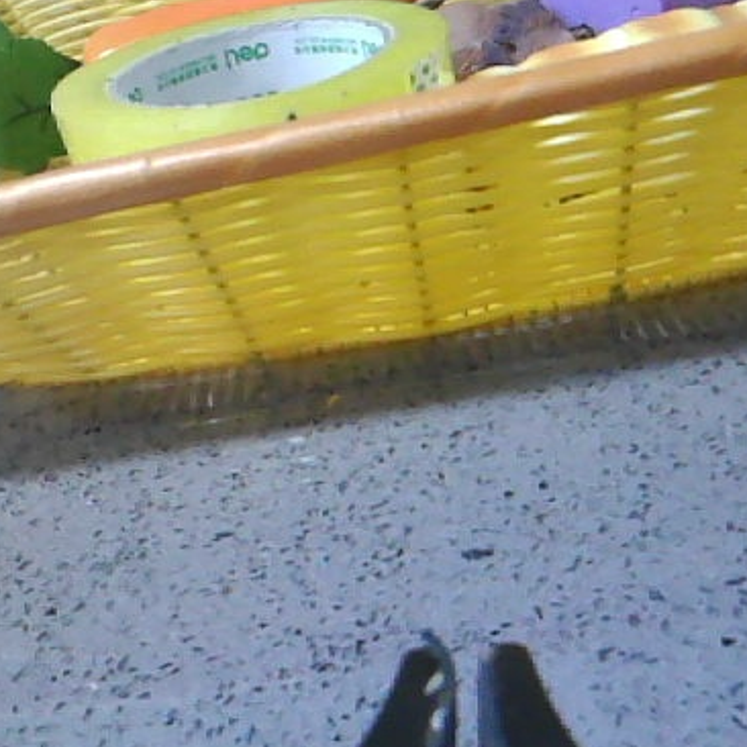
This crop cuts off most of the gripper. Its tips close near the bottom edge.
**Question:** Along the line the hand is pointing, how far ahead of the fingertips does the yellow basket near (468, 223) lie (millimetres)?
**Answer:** 113

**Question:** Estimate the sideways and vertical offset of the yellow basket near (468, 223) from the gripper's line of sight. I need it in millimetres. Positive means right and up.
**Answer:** [4, 41]

